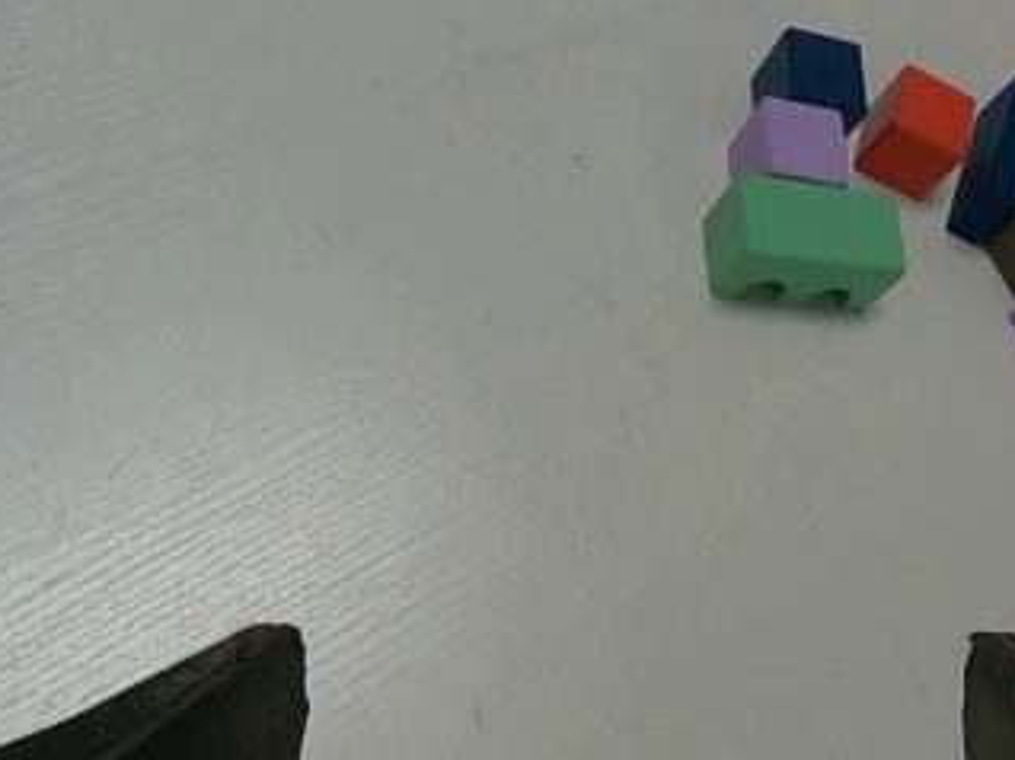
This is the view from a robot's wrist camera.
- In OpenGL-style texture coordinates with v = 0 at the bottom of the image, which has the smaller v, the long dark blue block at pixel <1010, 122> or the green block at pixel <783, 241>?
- The green block.
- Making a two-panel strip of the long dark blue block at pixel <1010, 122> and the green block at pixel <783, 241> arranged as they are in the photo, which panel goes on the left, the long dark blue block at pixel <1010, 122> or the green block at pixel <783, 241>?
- The green block.
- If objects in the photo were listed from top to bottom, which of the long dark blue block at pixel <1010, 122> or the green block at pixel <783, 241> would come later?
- The green block.
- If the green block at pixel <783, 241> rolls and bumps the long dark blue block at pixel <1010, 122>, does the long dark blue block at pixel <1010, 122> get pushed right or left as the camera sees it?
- Right.
